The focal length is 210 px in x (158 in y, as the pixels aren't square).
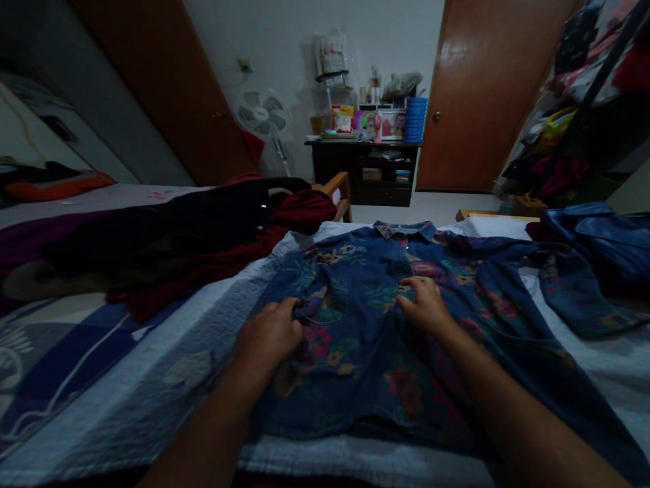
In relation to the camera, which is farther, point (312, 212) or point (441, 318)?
point (312, 212)

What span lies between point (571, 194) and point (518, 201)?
65.7 centimetres

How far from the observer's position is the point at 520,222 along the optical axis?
56.2 cm

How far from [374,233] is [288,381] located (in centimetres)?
50.5

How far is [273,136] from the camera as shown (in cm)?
195.3

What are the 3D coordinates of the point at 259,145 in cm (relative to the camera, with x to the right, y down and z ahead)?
(-65.1, -138.0, 241.8)

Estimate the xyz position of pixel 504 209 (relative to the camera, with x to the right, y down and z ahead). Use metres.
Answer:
(0.947, -0.243, 0.923)

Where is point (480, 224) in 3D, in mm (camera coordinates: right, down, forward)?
(512, -86, 599)

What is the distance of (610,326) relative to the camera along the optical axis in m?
0.238

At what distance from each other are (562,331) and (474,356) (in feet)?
0.701

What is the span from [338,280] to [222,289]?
21.9cm

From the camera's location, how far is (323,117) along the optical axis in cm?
164.7

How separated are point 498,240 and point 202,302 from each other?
0.630 metres

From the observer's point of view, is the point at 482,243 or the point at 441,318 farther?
the point at 482,243

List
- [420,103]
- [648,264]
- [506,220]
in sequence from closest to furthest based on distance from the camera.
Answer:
[648,264], [506,220], [420,103]

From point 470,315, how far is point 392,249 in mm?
295

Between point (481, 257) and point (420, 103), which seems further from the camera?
point (420, 103)

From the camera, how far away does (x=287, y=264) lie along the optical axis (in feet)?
1.773

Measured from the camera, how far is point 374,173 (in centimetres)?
178.1

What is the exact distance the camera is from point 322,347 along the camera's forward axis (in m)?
0.386

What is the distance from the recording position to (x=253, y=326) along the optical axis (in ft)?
1.059

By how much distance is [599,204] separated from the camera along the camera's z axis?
36.4 cm

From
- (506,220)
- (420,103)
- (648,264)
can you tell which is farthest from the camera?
(420,103)
